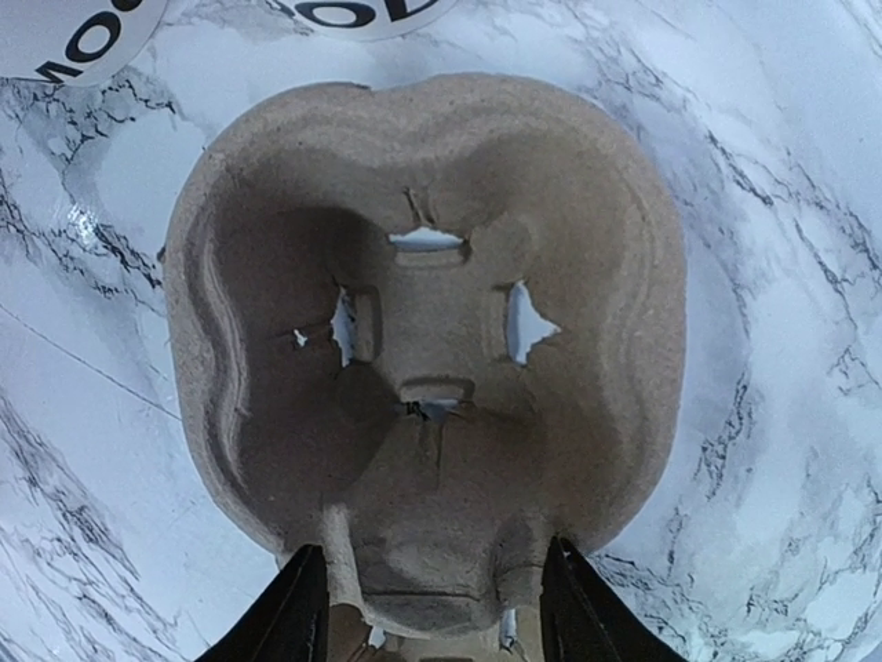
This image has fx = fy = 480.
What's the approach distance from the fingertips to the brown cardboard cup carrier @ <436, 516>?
0.7 cm
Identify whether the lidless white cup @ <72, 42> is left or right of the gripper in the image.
left
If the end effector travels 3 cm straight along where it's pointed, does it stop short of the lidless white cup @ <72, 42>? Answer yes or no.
yes
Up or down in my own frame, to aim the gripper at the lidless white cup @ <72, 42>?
up
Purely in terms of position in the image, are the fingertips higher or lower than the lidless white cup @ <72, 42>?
lower
